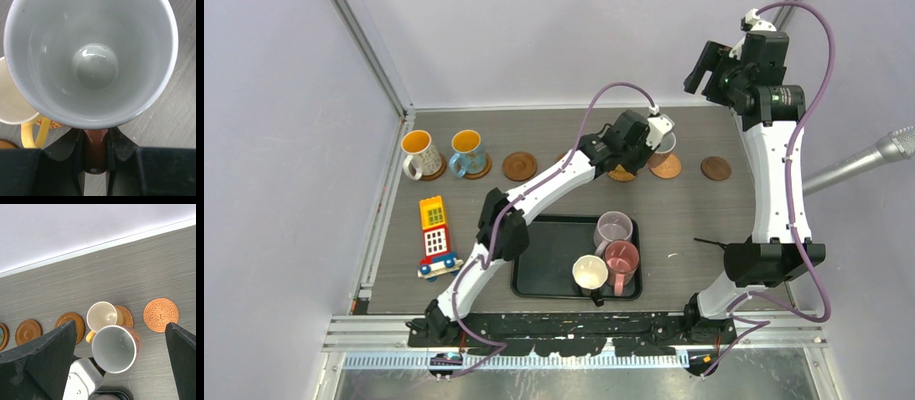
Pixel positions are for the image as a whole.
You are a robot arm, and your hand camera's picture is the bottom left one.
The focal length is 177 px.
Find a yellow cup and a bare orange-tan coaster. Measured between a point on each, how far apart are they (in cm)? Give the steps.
Yellow cup: pixel (102, 315), depth ~ 49.6 cm
Bare orange-tan coaster: pixel (161, 314), depth ~ 50.6 cm
Difference across the image ~ 16.8 cm
Depth difference = 50.6 - 49.6 = 1.0 cm
Total distance = sqrt(difference across the image**2 + depth difference**2) = sqrt(16.8**2 + 1.0**2) = 16.8 cm
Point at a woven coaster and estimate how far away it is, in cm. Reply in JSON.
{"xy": [125, 315], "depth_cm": 53.3}
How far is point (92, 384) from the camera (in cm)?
20.1
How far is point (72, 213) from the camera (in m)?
0.475
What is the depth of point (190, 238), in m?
0.531
